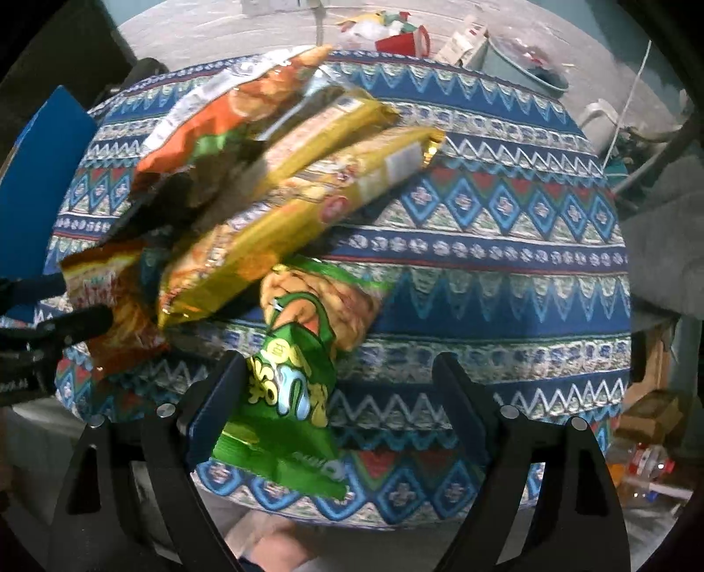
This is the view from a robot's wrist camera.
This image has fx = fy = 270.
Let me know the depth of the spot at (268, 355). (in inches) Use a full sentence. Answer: The spot at (268, 355) sits 4.0 inches from the camera.
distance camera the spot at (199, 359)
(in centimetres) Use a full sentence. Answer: From the lens, the spot at (199, 359) is about 16.3 centimetres away.
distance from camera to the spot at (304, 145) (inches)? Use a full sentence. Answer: The z-distance from the camera to the spot at (304, 145) is 6.6 inches.
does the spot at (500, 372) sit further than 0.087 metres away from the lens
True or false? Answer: True.
